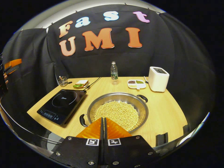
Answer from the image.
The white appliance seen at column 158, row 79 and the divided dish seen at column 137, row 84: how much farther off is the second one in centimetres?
about 17.2 centimetres
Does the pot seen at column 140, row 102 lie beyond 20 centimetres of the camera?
yes
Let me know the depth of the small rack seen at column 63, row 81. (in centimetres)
about 62.8 centimetres
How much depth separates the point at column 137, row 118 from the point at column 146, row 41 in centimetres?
about 32.0 centimetres
